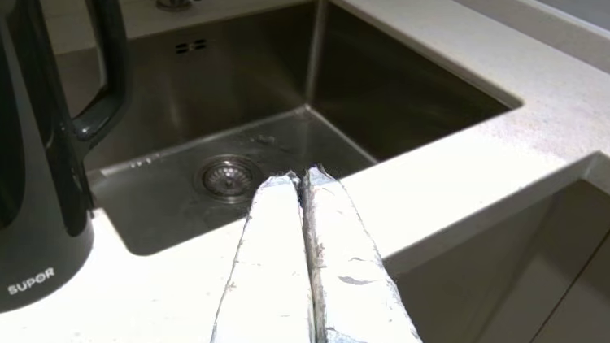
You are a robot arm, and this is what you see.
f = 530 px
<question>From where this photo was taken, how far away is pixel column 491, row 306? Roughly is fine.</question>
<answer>~29 inches.</answer>
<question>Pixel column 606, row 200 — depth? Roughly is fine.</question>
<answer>~24 inches.</answer>
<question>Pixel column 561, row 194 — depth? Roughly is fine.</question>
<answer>~25 inches.</answer>
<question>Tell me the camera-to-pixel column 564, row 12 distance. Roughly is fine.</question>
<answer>~30 inches.</answer>
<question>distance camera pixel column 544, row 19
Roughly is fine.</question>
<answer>~30 inches.</answer>
